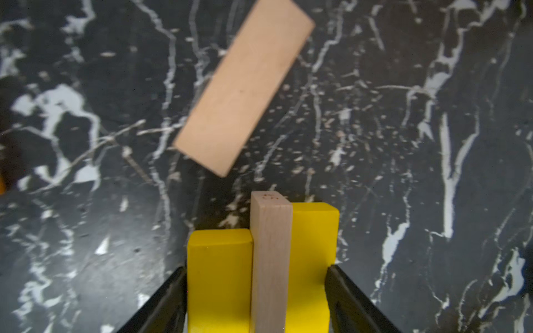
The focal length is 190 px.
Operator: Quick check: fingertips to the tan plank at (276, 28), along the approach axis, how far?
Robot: 4.3 centimeters
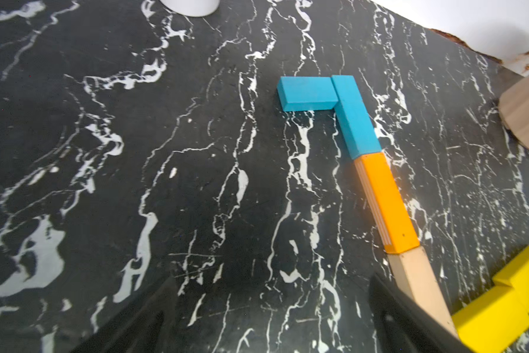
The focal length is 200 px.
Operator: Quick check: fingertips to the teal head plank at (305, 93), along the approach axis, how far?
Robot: 15.0 centimeters
